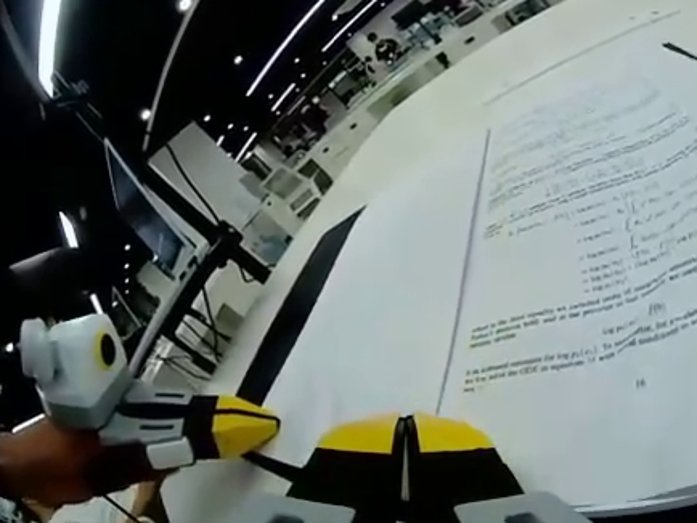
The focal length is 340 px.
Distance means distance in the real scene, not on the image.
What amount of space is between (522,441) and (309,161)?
3262 millimetres

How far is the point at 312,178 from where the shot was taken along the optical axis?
314.7cm

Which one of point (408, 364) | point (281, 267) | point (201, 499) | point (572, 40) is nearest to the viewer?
point (408, 364)

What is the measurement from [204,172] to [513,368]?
485.7cm

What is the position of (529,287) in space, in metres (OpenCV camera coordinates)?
(0.073, 0.011, 0.125)

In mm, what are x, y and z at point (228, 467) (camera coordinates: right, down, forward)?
(-112, 178, 247)

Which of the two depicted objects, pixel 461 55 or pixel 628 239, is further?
pixel 461 55

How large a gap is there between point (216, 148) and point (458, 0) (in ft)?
12.724

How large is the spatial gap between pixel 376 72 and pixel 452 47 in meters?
3.582

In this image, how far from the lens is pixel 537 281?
12.3 cm

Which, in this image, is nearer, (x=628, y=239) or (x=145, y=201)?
(x=628, y=239)

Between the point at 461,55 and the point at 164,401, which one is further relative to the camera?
the point at 461,55

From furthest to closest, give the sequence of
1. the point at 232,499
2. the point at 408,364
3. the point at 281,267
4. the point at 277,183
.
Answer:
the point at 277,183
the point at 281,267
the point at 232,499
the point at 408,364

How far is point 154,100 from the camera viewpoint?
3.188 metres

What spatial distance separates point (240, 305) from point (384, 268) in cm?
181.4

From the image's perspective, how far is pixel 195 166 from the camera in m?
4.283

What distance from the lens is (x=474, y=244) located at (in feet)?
0.583

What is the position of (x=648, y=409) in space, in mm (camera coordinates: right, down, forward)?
(77, 40, 57)

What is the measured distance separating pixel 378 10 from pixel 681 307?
6.690 meters

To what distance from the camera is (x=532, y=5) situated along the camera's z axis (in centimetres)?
286.3

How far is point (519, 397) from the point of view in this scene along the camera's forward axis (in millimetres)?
96

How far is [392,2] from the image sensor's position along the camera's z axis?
15.791 ft

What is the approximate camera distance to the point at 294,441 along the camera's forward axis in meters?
0.192
